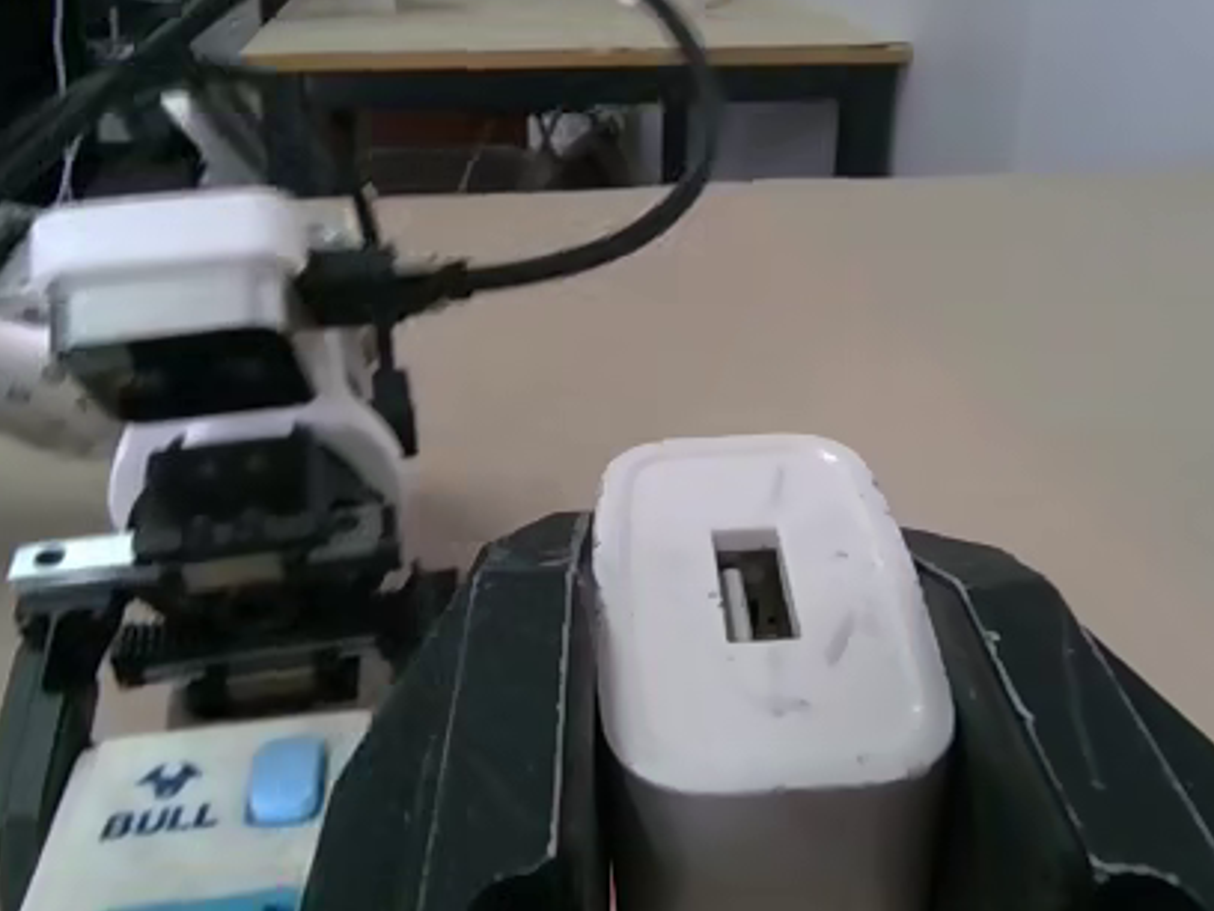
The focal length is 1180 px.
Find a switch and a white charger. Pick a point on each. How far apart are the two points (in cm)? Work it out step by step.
Switch: pixel (290, 766), depth: about 20.5 cm
White charger: pixel (772, 683), depth: about 7.3 cm
Gap across the image: about 8.1 cm
Depth gap = 20.5 - 7.3 = 13.2 cm
Distance = sqrt(gap across the image^2 + depth gap^2) = sqrt(8.1^2 + 13.2^2) = 15.5 cm
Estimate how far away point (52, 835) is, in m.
0.19
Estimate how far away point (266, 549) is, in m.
0.22
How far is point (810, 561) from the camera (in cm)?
8.1
